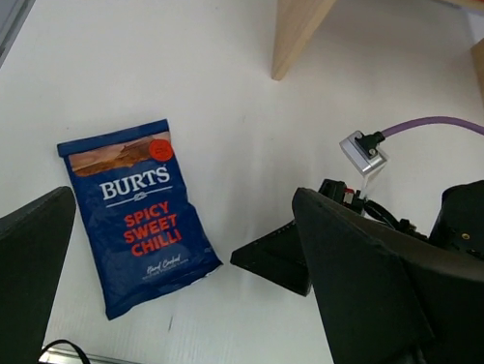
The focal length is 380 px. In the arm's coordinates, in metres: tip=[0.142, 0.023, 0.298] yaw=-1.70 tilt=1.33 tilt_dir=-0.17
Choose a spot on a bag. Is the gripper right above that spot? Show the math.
Bag: pixel (150, 245)
Going straight down, the gripper lands at: (140, 283)
Error right in the picture ~ 0.007 m
Error up in the picture ~ 0.038 m
Picture right, in the arm's axes = (cos(yaw), sin(yaw)) = (cos(-1.70), sin(-1.70)) = (-0.129, -0.992)
Picture up, in the arm's axes = (-sin(yaw), cos(yaw)) = (0.992, -0.129)
Move = error right * picture right + error up * picture up = 0.007 * (-0.129, -0.992) + 0.038 * (0.992, -0.129) = (0.037, -0.012) m
Goal = tip + move = (0.142, 0.023) + (0.037, -0.012) = (0.179, 0.011) m
Distance to move = sqrt(0.037**2 + (-0.012)**2) = 0.039 m
Lined up (within 0.02 m)? 0.039 >= 0.02, so no
